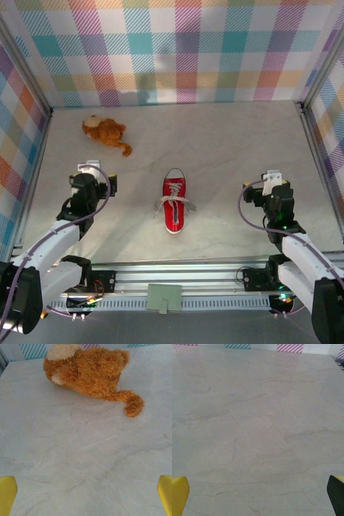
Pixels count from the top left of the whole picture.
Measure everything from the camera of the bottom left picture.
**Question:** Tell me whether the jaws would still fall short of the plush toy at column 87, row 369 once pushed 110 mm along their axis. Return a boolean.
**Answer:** True

